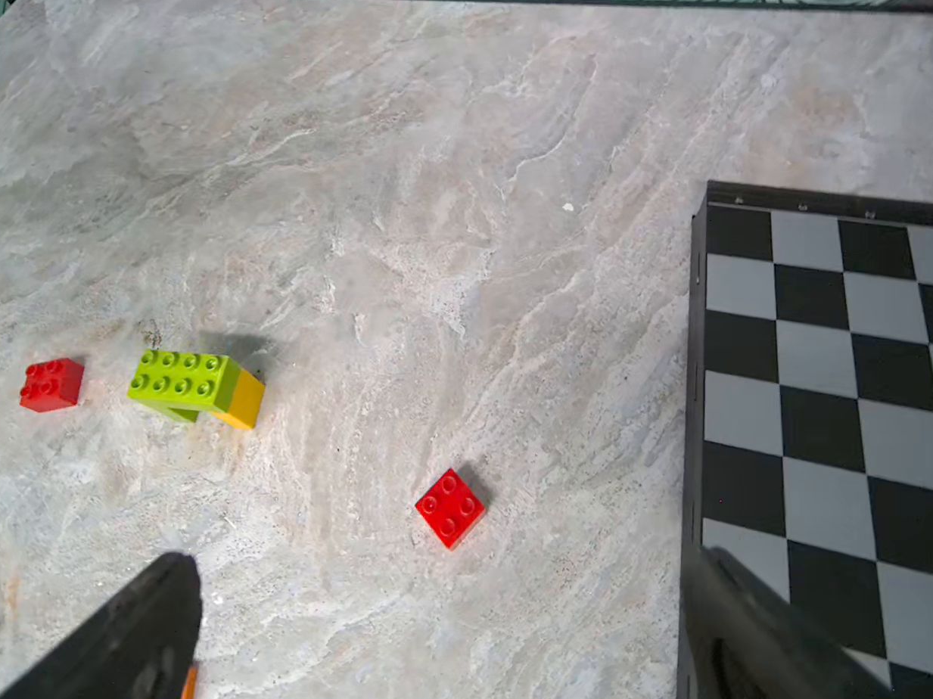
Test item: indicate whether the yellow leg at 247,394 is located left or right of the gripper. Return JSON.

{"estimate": "left"}

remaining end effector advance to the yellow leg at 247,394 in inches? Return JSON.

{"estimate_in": 8.9}

